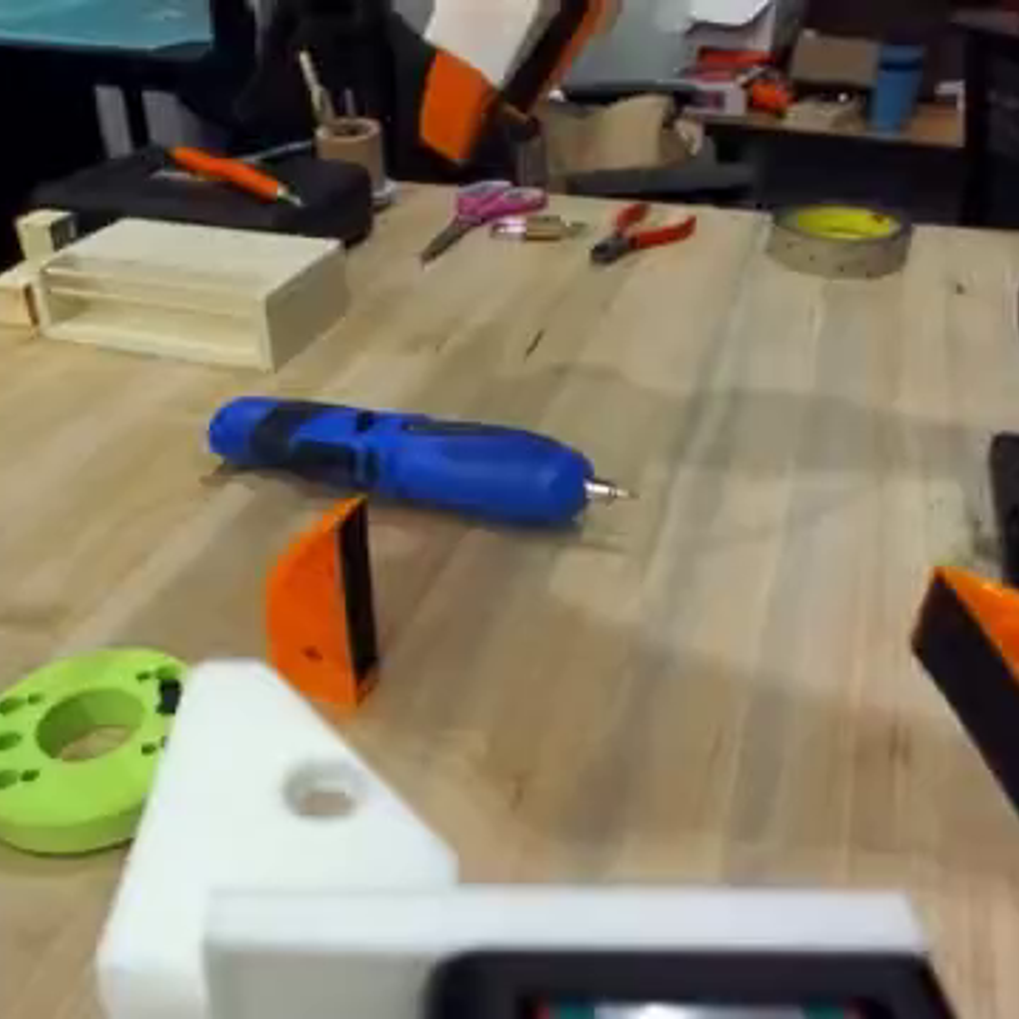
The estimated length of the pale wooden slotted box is 21 centimeters.
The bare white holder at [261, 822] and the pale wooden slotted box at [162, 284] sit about 61 centimeters from each other.
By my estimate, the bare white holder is 13 centimeters from the camera.
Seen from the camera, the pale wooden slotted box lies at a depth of 68 centimeters.
